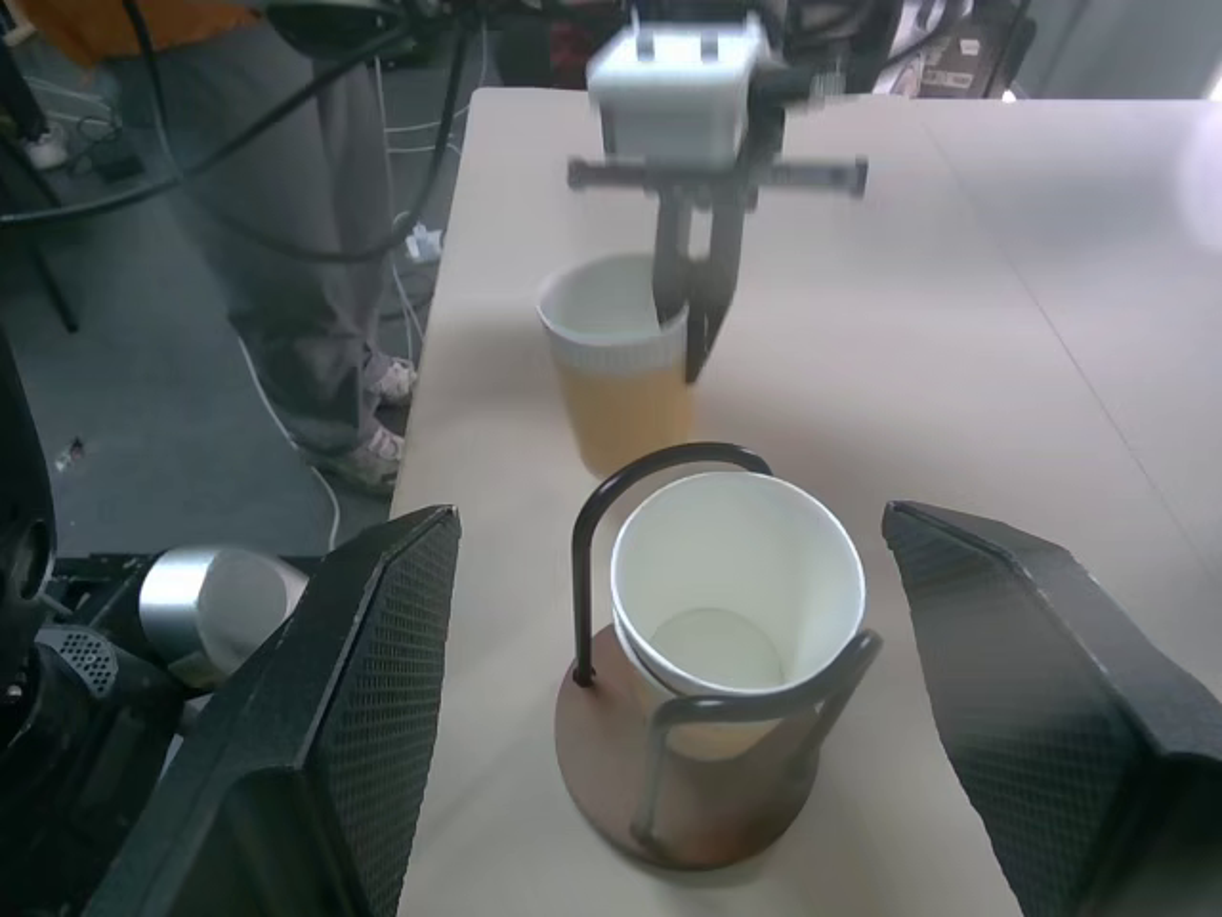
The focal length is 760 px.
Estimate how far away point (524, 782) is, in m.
0.28
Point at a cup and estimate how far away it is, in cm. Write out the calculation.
Pixel: (625, 390)
Opposite edges: (560, 380), (685, 344)
Size in pixels = √((685 − 560)² + (380 − 344)²) = 130 px
True size ≈ 5.5 cm
Depth = focal length × true size ÷ size in pixels = 760 × 5.5 ÷ 130 = 32.2 cm
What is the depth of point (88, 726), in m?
0.33
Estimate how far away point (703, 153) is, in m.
0.21
